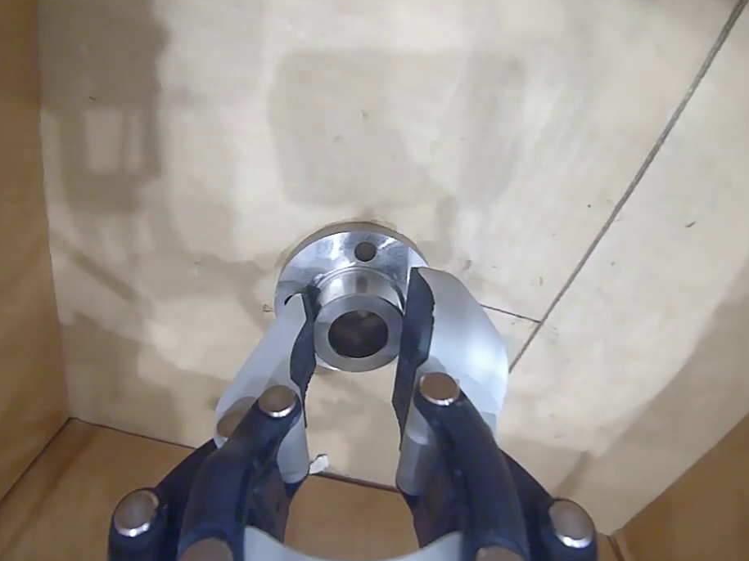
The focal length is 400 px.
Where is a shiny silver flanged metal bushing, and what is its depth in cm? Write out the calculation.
Location: (354, 269)
Edge pixels: (280, 274), (402, 311)
Apparent span = √((402 − 280)² + (311 − 274)²) = 127 px
Physical span ≈ 4.3 cm
Distance from the camera = focal length × physical span / apparent span = 400 × 4.3 / 127 = 13.5 cm
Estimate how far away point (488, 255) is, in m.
0.133
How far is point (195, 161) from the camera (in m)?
0.121
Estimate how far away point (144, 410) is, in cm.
17.4
